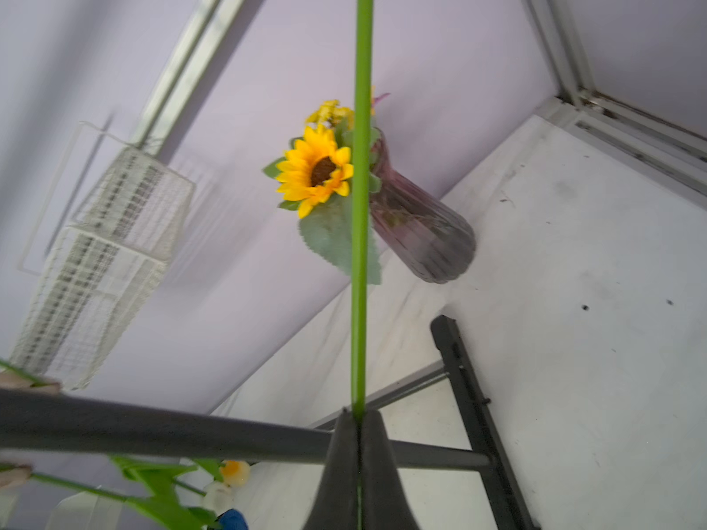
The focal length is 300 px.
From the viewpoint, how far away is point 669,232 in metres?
0.282

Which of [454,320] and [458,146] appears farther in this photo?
[458,146]

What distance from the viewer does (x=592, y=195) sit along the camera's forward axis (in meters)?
0.342

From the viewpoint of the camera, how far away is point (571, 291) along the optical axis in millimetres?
321

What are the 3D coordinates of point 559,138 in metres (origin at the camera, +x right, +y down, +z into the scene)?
(0.281, -0.161, 0.398)

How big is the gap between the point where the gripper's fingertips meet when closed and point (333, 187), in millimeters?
196

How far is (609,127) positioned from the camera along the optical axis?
370 millimetres

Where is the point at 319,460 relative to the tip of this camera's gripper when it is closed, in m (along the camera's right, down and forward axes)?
(-0.020, 0.051, 0.069)

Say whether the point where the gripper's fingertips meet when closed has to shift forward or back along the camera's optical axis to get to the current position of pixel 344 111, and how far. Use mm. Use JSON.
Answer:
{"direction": "forward", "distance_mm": 186}

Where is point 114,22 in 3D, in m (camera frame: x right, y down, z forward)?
(-0.246, -0.233, 0.303)

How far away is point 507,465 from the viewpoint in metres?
0.294

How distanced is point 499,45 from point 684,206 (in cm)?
27.9

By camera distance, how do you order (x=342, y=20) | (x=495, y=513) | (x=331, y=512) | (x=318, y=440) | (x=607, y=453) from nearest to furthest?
(x=331, y=512), (x=318, y=440), (x=607, y=453), (x=495, y=513), (x=342, y=20)

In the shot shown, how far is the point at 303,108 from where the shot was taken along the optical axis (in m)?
0.397

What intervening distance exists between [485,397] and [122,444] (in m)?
0.337

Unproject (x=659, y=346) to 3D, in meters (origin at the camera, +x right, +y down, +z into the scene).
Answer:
(0.267, 0.067, 0.258)

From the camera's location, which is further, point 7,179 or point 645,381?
point 7,179

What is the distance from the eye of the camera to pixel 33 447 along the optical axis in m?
0.098

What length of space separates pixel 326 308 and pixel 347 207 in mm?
402

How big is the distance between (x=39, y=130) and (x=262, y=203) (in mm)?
261

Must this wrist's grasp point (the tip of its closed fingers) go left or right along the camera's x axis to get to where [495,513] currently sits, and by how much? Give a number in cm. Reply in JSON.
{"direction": "right", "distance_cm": 13.0}

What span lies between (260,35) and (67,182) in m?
0.308

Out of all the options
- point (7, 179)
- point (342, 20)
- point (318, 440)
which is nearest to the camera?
point (318, 440)

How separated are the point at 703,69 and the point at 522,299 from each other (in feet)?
0.813

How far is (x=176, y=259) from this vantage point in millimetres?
510

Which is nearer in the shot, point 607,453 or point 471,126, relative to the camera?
point 607,453

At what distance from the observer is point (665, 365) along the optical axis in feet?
0.823
